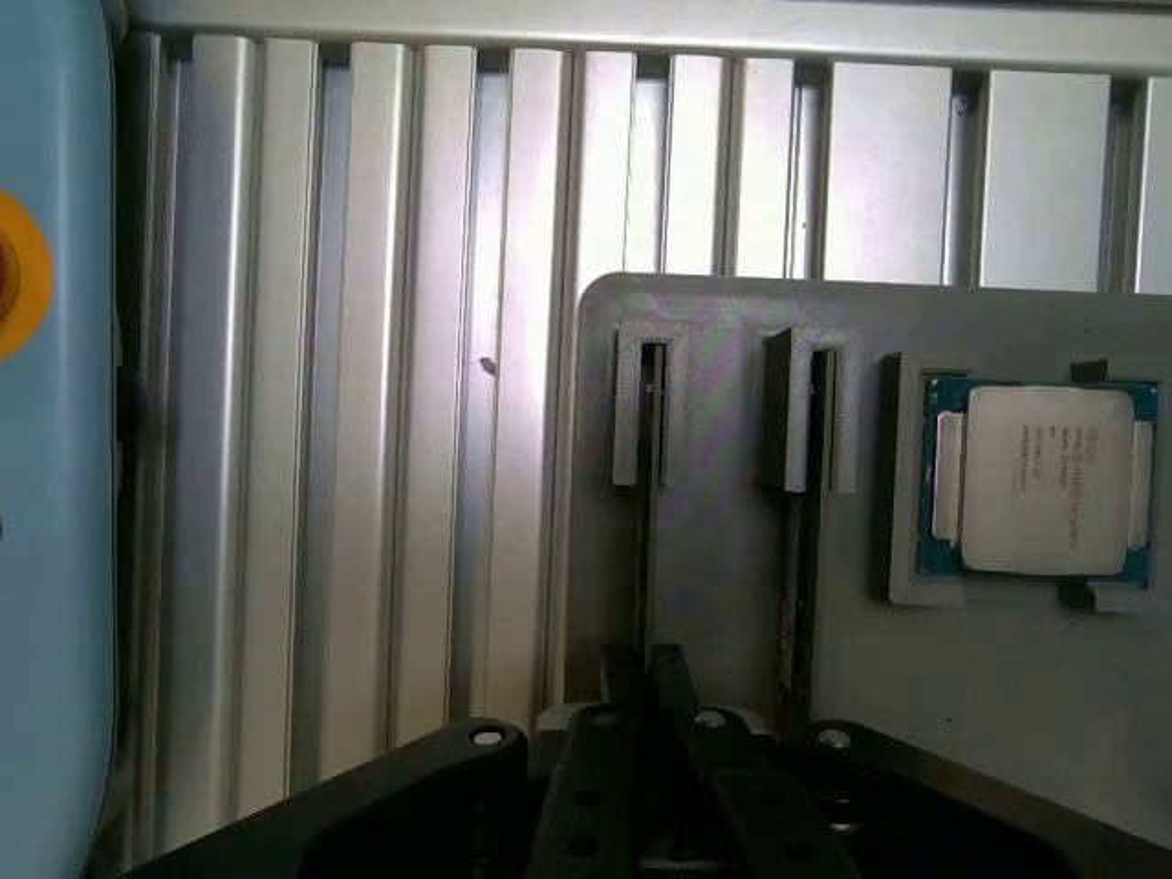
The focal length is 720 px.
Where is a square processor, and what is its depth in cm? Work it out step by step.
Location: (1039, 467)
Edges: (925, 474), (1148, 482)
Apparent size = sqrt((1148 - 925)**2 + (482 - 474)**2) = 223 px
Actual size ~ 5.1 cm
Depth = focal length * actual size / apparent size = 720 * 5.1 / 223 = 16.5 cm
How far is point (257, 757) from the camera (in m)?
0.183
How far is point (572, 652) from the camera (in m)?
0.178
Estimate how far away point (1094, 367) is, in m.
0.166
